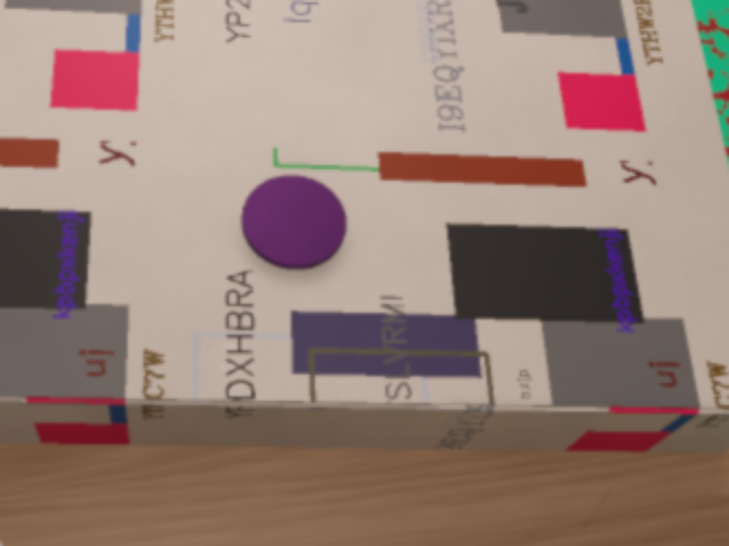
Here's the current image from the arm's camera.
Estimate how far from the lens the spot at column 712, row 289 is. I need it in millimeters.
253 millimeters.
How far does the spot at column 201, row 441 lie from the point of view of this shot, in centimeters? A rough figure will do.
24 centimeters.
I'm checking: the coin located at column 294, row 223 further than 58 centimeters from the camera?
No.
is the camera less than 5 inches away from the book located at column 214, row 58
No.
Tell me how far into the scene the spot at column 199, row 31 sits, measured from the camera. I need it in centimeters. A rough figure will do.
26 centimeters.
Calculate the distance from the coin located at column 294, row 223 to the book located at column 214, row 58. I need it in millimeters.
53 millimeters.
